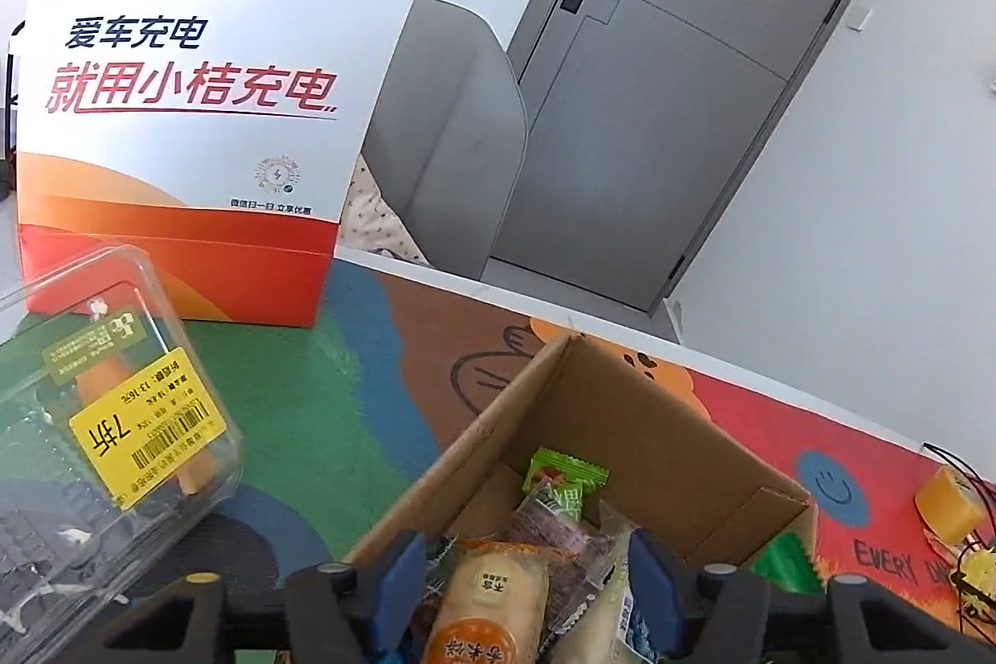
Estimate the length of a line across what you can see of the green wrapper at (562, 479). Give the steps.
Actual size ~ 3.3 cm
Edge pixels: (530, 462), (588, 493)
Size in pixels = sqrt((588 - 530)**2 + (493 - 462)**2) = 66 px
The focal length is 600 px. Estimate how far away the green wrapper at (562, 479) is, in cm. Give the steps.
Distance = focal length * actual size / size in pixels = 600 * 3.3 / 66 = 30.0 cm
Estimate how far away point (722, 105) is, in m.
1.669
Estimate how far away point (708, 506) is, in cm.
30.0
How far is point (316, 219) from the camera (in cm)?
31.4
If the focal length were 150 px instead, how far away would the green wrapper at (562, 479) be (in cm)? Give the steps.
Distance = focal length * actual size / size in pixels = 150 * 3.3 / 66 = 7.5 cm
